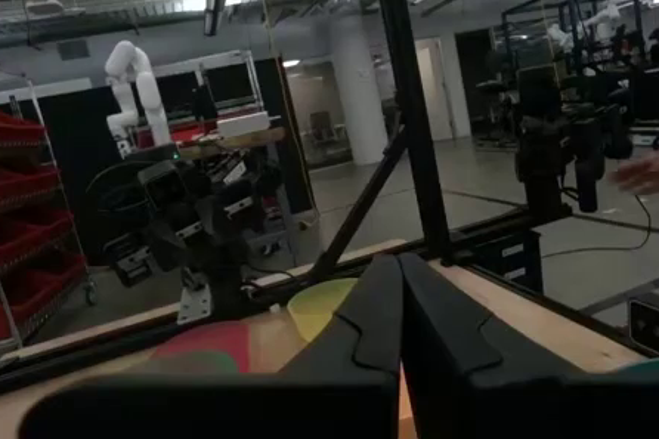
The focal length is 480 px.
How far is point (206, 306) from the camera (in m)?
0.78
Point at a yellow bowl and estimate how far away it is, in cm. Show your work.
Location: (313, 305)
Endpoints: (296, 325), (342, 279)
Apparent span = sqrt((342 - 296)^2 + (325 - 279)^2) = 65 px
Actual span ≈ 9.9 cm
Distance = focal length * actual span / apparent span = 480 * 9.9 / 65 = 73.1 cm
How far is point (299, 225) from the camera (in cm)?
420.5
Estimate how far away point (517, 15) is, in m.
5.28
